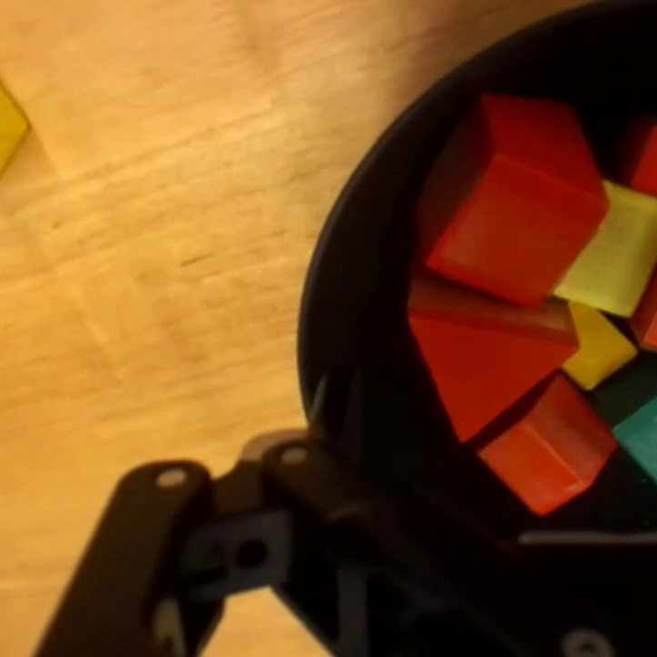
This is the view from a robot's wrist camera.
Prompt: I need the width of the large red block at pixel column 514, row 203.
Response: About 4.4 centimeters.

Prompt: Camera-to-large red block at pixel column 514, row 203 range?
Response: About 15.3 centimeters.

